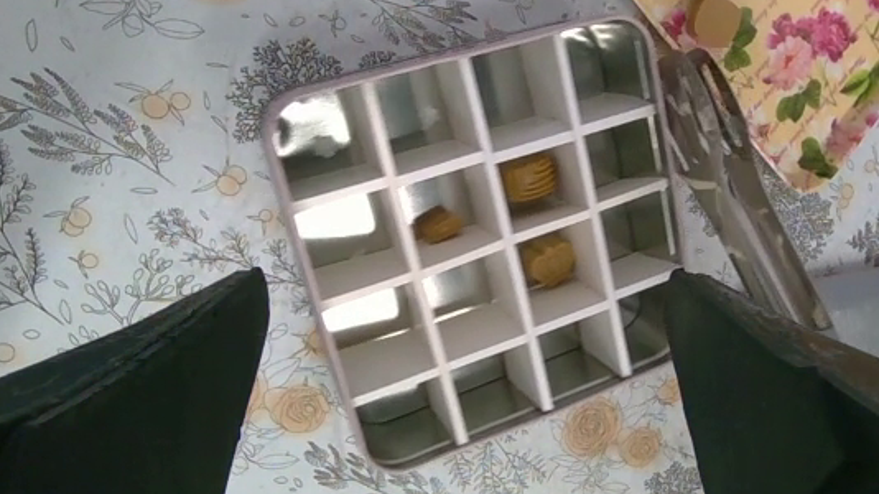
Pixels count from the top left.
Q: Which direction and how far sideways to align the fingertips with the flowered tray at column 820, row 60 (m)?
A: Right 0.213 m.
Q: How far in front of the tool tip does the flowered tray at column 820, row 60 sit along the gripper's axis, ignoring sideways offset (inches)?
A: About 10.4 in.
